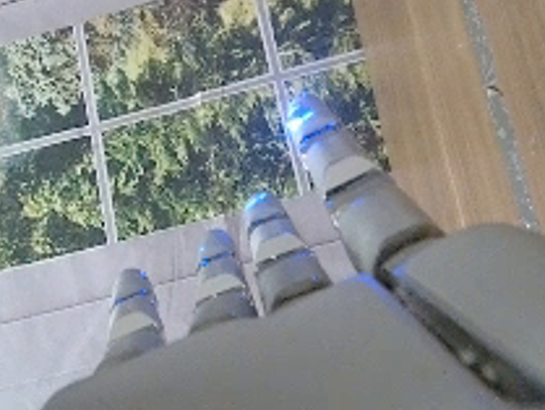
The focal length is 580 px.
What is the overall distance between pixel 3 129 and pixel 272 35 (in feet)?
0.97

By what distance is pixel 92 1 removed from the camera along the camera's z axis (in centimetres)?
61.1

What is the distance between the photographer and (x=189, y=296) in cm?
55.4

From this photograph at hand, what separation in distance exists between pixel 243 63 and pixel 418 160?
0.21 m

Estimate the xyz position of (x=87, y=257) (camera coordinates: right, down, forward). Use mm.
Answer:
(-185, 47, 559)

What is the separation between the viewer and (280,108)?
589 millimetres

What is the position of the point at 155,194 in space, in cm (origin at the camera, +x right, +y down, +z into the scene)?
(-12.0, -1.0, 57.2)

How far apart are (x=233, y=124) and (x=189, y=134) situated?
4.6 cm

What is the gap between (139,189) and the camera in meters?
0.57

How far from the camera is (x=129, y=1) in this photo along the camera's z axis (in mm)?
610

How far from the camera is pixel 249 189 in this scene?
0.57 metres

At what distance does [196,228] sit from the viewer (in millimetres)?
567

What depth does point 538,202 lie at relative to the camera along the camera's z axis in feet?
0.97

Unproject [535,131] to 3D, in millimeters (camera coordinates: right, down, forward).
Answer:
(117, -31, 285)

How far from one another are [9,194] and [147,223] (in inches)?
5.88

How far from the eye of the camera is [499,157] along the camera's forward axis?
1.082 ft
